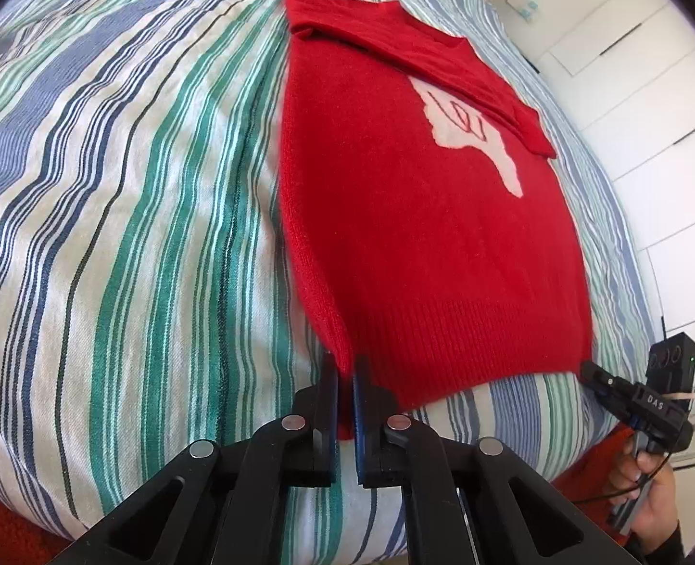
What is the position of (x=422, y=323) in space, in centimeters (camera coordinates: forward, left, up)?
(13.8, -3.6, -1.9)

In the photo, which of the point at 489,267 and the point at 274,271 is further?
the point at 489,267

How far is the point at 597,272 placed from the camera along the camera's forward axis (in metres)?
0.35

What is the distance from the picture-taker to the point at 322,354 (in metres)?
0.11

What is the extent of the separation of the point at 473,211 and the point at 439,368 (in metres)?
0.11

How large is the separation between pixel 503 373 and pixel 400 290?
85mm

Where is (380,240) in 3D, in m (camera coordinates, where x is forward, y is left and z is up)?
(0.144, -0.016, 0.020)

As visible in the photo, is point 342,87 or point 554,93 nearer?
point 342,87

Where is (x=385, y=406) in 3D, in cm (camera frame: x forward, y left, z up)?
(8.4, -1.2, -3.8)

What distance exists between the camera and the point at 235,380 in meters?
0.10

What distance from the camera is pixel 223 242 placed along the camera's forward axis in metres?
0.12

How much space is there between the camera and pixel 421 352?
0.13 meters

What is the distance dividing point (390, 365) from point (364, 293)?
34 mm

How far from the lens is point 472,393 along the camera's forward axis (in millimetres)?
140

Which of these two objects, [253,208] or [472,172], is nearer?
[253,208]

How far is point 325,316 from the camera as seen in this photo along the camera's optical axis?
11.2 cm

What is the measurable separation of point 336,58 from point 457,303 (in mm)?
208

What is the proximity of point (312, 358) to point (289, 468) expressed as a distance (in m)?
0.05

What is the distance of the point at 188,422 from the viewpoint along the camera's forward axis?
87mm

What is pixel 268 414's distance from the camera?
100 mm

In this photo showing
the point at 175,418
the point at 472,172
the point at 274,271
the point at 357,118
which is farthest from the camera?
the point at 472,172

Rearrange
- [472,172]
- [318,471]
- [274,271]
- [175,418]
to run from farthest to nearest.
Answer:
[472,172] > [274,271] > [175,418] > [318,471]

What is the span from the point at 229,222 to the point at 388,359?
3.62 inches
